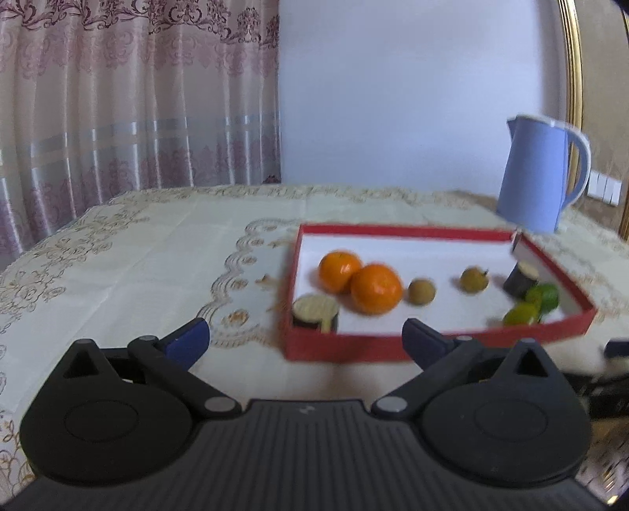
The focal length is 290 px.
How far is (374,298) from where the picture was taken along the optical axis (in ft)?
0.757

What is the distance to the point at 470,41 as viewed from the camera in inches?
30.32

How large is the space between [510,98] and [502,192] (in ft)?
2.155

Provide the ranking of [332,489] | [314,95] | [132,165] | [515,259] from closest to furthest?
[332,489] < [515,259] < [132,165] < [314,95]

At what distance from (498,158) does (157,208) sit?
46.21 inches

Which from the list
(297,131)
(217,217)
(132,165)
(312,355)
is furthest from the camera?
(297,131)

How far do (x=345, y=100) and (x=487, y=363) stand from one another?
121.9cm

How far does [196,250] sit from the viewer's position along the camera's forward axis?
14.03 inches

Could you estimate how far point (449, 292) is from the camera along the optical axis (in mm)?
278

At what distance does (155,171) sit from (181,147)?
0.118 m

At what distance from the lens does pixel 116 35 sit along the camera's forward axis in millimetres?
528

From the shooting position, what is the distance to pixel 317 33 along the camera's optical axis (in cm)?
100.9

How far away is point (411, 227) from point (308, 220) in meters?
0.170

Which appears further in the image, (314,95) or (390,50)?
(314,95)

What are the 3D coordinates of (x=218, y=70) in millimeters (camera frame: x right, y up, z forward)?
(-329, 665, 908)

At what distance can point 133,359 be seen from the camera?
0.080 meters

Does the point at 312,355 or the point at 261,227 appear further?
the point at 261,227

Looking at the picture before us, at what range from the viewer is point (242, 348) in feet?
0.694

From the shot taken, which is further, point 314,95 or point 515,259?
point 314,95

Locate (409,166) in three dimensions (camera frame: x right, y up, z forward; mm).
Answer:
(415, 340, 1112)

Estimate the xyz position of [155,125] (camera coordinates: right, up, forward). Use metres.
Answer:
(-0.490, 0.398, 0.793)

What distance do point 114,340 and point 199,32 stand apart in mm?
995

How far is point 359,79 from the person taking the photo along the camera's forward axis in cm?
103.7
